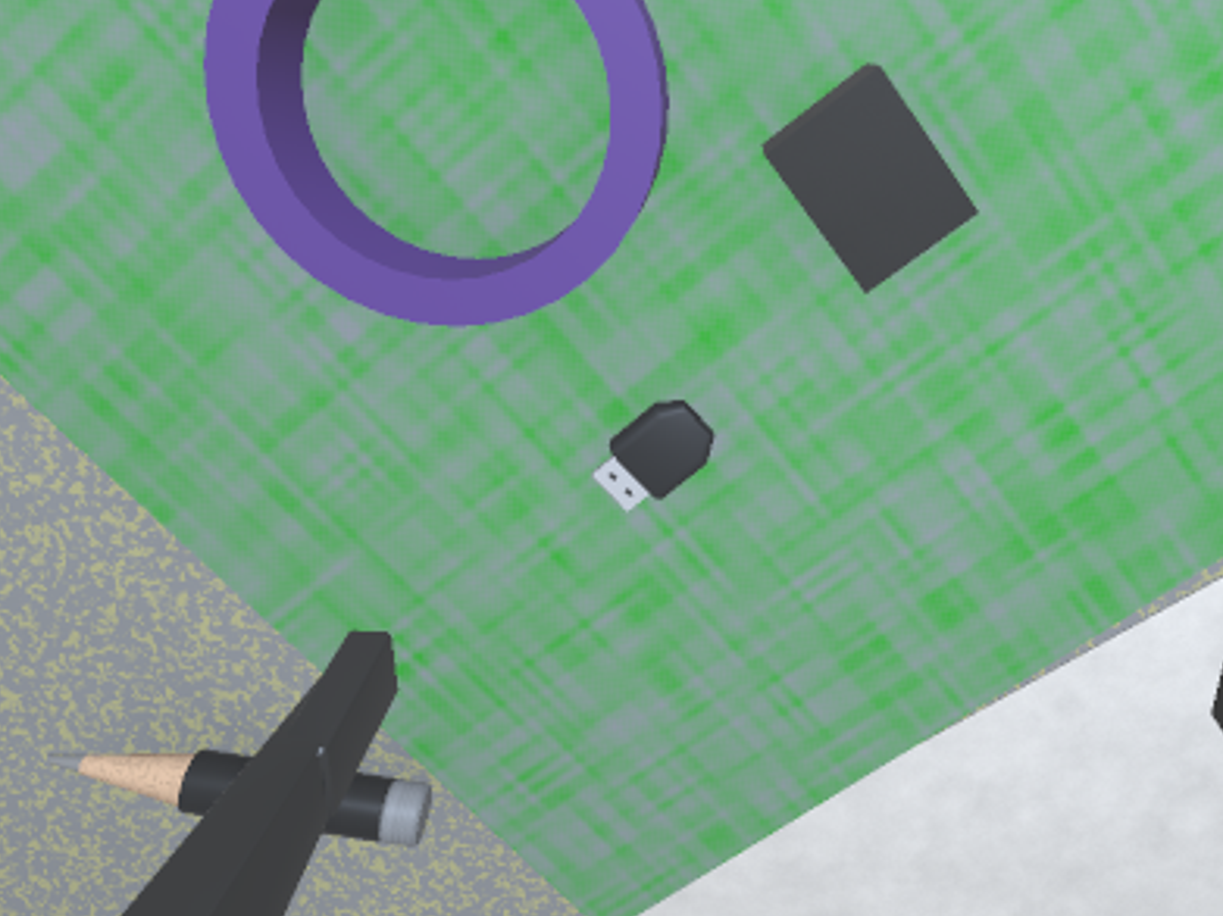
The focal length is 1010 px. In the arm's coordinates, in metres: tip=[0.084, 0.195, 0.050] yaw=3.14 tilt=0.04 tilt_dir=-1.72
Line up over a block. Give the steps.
Block: at (867, 176)
Spot straight below the gripper: (771, 350)
Error right in the picture ≈ 0.018 m
Error up in the picture ≈ 0.048 m
Picture right, in the arm's axes = (cos(yaw), sin(yaw)) = (cos(3.14), sin(3.14)) = (-1.000, 0.002)
Picture up, in the arm's axes = (-sin(yaw), cos(yaw)) = (-0.002, -1.000)
Move = error right × picture right + error up × picture up = 0.018 × (-1.000, 0.002) + 0.048 × (-0.002, -1.000) = (-0.018, -0.048) m
Goal = tip + move = (0.084, 0.195) + (-0.018, -0.048) = (0.066, 0.147) m
Distance to move = √((-0.018)² + (-0.048)²) = 0.051 m
Lined up already (within 0.02 m)? 0.051 ≥ 0.02, so no
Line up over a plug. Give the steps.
Plug: at (655, 454)
Spot straight below the gripper: (771, 350)
Error right in the picture ≈ -0.030 m
Error up in the picture ≈ -0.026 m
Picture right, in the arm's axes = (cos(yaw), sin(yaw)) = (cos(3.14), sin(3.14)) = (-1.000, 0.002)
Picture up, in the arm's axes = (-sin(yaw), cos(yaw)) = (-0.002, -1.000)
Move = error right × picture right + error up × picture up = -0.030 × (-1.000, 0.002) + (-0.026) × (-0.002, -1.000) = (0.030, 0.026) m
Goal = tip + move = (0.084, 0.195) + (0.030, 0.026) = (0.114, 0.221) m
Distance to move = √(0.030² + 0.026²) = 0.040 m
Lined up already (within 0.02 m)? 0.040 ≥ 0.02, so no
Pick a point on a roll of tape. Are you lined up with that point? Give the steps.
Roll of tape: at (276, 123)
Spot straight below the gripper: (771, 350)
Error right in the picture ≈ -0.114 m
Error up in the picture ≈ 0.055 m
Picture right, in the arm's axes = (cos(yaw), sin(yaw)) = (cos(3.14), sin(3.14)) = (-1.000, 0.002)
Picture up, in the arm's axes = (-sin(yaw), cos(yaw)) = (-0.002, -1.000)
Move = error right × picture right + error up × picture up = -0.114 × (-1.000, 0.002) + 0.055 × (-0.002, -1.000) = (0.114, -0.055) m
Goal = tip + move = (0.084, 0.195) + (0.114, -0.055) = (0.198, 0.140) m
Distance to move = √(0.114² + (-0.055)²) = 0.127 m
Lined up (within 0.02 m)? 0.127 ≥ 0.02, so no
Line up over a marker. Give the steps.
Marker: at (211, 770)
Spot straight below the gripper: (771, 350)
Error right in the picture ≈ -0.158 m
Error up in the picture ≈ -0.127 m
Picture right, in the arm's axes = (cos(yaw), sin(yaw)) = (cos(3.14), sin(3.14)) = (-1.000, 0.002)
Picture up, in the arm's axes = (-sin(yaw), cos(yaw)) = (-0.002, -1.000)
Move = error right × picture right + error up × picture up = -0.158 × (-1.000, 0.002) + (-0.127) × (-0.002, -1.000) = (0.158, 0.127) m
Goal = tip + move = (0.084, 0.195) + (0.158, 0.127) = (0.242, 0.322) m
Distance to move = √(0.158² + 0.127²) = 0.203 m
Lined up already (within 0.02 m)? 0.203 ≥ 0.02, so no
